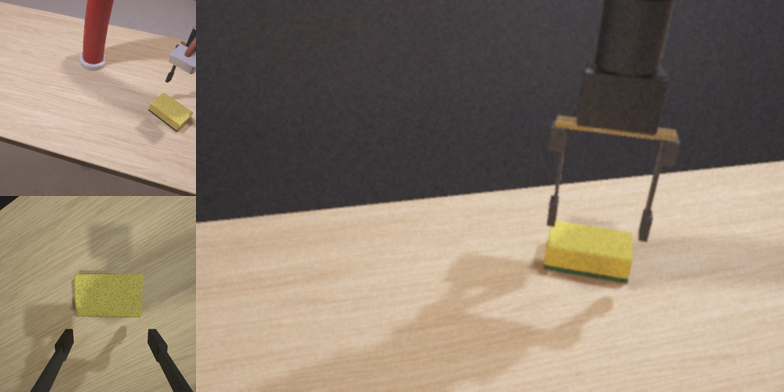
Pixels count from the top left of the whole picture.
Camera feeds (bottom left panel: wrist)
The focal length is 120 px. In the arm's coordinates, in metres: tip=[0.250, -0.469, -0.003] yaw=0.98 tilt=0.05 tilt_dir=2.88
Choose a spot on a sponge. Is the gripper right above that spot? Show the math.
Sponge: at (108, 294)
Spot straight below the gripper: (110, 314)
Offset right in the image ≈ -0.002 m
Offset up in the image ≈ 0.042 m
Image right, in the arm's axes = (cos(yaw), sin(yaw)) = (cos(0.98), sin(0.98)) = (0.557, 0.830)
Image up, in the arm's axes = (-sin(yaw), cos(yaw)) = (-0.830, 0.557)
Move = offset right × image right + offset up × image up = -0.002 × (0.557, 0.830) + 0.042 × (-0.830, 0.557) = (-0.036, 0.022) m
Goal = tip + move = (0.250, -0.469) + (-0.036, 0.022) = (0.214, -0.447) m
Length of the move = √((-0.036)² + 0.022²) = 0.042 m
Lined up (within 0.02 m)? 0.042 ≥ 0.02, so no
